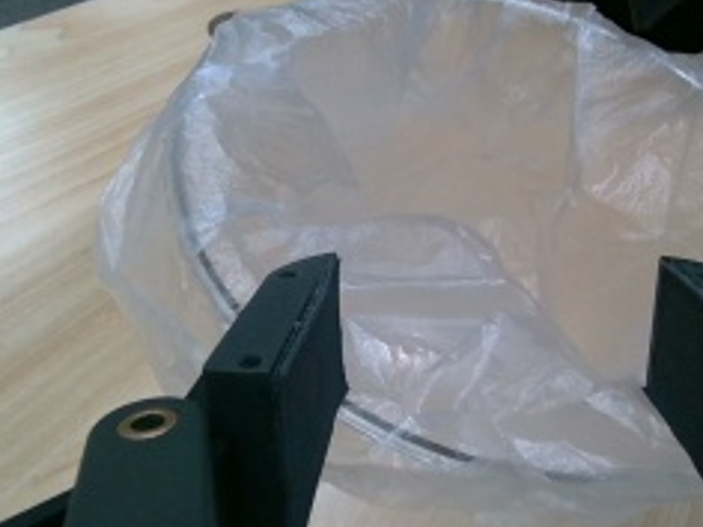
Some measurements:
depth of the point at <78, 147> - 360 millimeters
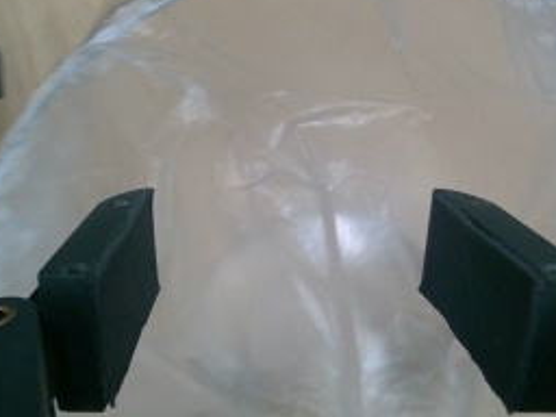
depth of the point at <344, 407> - 220 millimeters
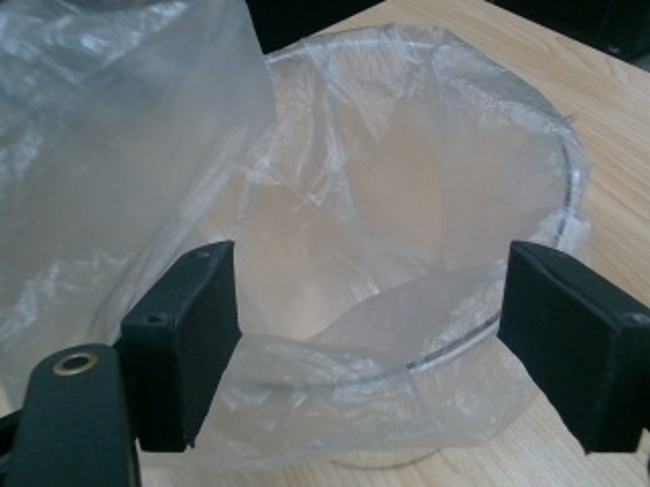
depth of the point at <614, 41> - 1254 millimeters
